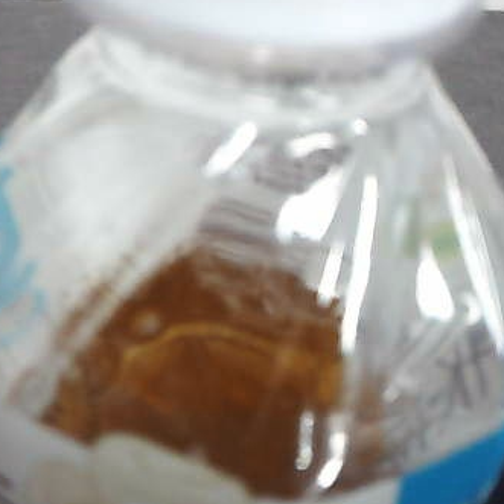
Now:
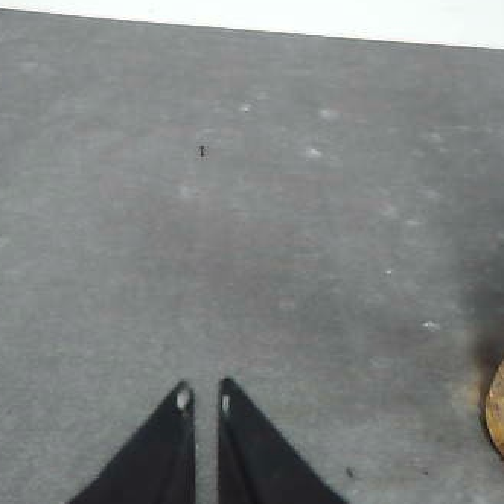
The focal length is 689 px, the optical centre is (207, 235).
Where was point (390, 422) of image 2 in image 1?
out of view
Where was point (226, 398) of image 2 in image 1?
on the gripper
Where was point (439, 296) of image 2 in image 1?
hidden
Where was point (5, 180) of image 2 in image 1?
out of view
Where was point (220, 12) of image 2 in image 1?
out of view
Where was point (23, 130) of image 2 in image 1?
out of view
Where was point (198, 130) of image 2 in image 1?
out of view
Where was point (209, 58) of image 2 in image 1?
out of view
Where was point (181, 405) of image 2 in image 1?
on the gripper
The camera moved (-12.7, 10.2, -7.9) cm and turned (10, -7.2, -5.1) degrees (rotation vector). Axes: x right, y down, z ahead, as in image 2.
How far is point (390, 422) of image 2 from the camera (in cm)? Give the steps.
Match in image 1: out of view, so can't triangulate
Estimated depth ~ 27.4 cm
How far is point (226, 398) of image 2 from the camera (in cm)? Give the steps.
Match in image 1: it moves with the camera, so can't triangulate
Estimated depth ~ 11.1 cm
